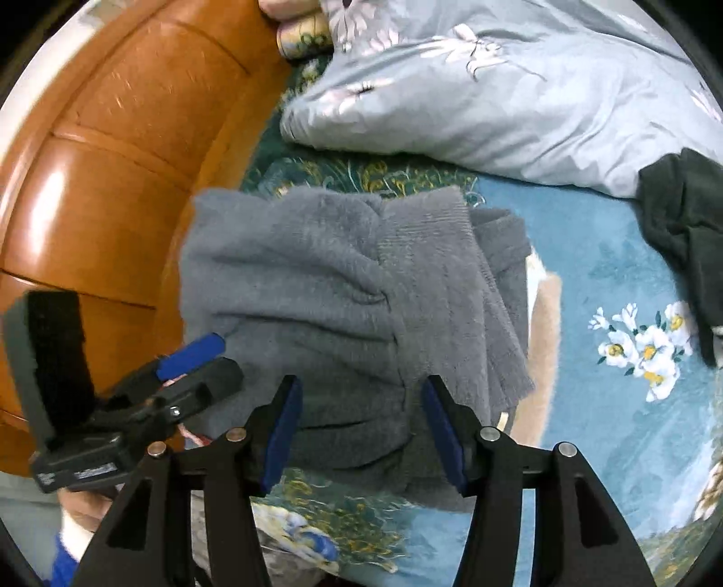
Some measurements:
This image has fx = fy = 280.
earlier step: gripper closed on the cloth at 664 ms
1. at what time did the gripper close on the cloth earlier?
at 664 ms
2. Say the depth of the grey sweater @ (344, 307). Round it.
about 5 in
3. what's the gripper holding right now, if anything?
it doesn't seem to be holding anything, its jaws are open over the folded grey clothing.
4. Depth order question: does pixel (311, 220) come after pixel (181, 191) going away from the camera?
no
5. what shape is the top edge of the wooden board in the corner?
it's curved, like an arch.
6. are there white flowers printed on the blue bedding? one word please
yes
